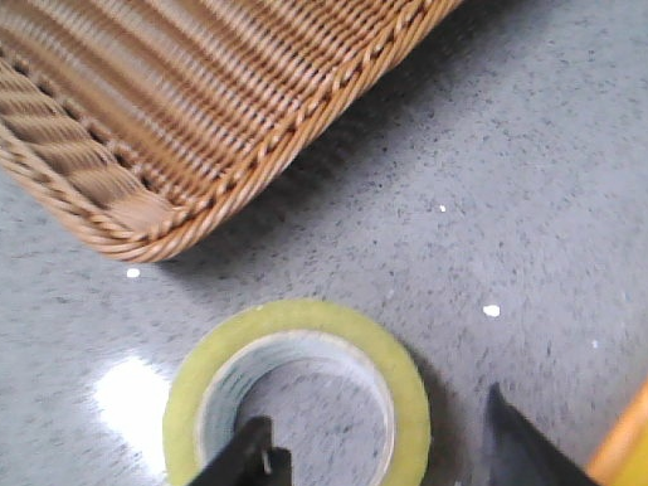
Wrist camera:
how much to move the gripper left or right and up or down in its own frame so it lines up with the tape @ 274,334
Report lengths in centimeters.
Move 4.5 centimeters to the left and 4.1 centimeters down.

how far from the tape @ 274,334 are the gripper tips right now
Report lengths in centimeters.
I estimate 15.5 centimeters.

